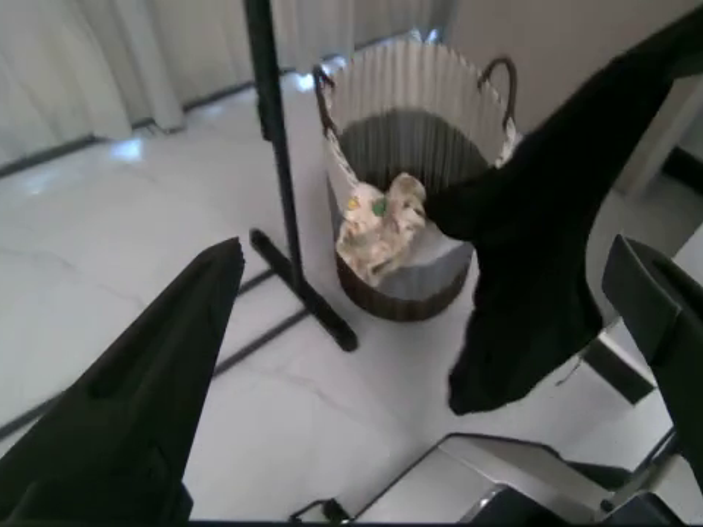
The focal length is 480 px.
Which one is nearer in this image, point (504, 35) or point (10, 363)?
point (10, 363)

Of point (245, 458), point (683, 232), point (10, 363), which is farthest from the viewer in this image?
point (683, 232)

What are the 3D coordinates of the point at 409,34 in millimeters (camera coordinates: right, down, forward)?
(236, -917, 1892)

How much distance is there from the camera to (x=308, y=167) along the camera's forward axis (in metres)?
1.403

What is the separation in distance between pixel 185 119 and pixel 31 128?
1.273 feet

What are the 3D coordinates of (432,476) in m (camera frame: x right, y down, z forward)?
(0.112, 0.290, 0.638)

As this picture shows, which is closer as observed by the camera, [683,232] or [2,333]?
[2,333]

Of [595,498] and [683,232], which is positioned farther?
[683,232]

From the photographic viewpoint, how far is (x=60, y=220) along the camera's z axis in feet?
4.099

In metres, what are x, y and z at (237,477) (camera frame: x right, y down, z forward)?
(-0.202, 0.388, 0.872)

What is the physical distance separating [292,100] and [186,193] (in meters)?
0.516

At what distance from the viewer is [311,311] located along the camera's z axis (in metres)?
1.067

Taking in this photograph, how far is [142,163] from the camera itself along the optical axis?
138.9cm

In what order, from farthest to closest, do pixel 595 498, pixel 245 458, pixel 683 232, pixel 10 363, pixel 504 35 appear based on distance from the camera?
pixel 504 35, pixel 683 232, pixel 10 363, pixel 245 458, pixel 595 498

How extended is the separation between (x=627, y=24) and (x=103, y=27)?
1315 millimetres

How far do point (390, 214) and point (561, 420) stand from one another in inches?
24.29

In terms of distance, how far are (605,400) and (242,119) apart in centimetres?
128.2

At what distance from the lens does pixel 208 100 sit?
1.558m

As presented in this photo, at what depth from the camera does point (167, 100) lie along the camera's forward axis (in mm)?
1392

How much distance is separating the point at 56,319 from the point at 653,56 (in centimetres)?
117.2

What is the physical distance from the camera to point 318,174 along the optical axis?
4.531ft

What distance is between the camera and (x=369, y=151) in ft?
3.645

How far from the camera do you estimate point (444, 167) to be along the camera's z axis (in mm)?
1111
